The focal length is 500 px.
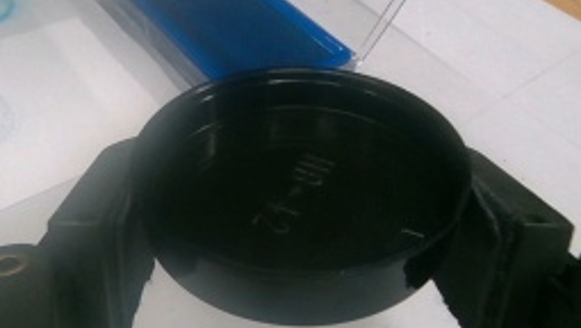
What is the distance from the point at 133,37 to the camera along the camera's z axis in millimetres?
274

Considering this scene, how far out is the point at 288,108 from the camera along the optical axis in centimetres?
12.9

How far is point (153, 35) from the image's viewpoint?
0.27 metres

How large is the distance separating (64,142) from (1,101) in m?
0.04

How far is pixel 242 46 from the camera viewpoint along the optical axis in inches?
10.42

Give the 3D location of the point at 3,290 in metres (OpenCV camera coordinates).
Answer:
(-0.036, 0.016, 0.060)

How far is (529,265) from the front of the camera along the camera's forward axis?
75 millimetres

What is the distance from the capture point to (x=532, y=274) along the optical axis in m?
0.08

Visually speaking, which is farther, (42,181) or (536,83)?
(536,83)

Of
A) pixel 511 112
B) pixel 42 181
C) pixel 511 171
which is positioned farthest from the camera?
pixel 511 112

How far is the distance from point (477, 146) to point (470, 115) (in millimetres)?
26

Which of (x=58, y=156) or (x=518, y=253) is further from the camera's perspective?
(x=58, y=156)

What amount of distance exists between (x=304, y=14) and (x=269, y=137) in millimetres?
197

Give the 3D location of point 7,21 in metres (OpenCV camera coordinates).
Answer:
(-0.157, -0.079, 0.260)

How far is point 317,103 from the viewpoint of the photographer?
130 mm

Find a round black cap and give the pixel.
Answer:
(306, 194)

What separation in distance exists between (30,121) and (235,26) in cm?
12.1

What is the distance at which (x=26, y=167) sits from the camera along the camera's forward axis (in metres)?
0.20
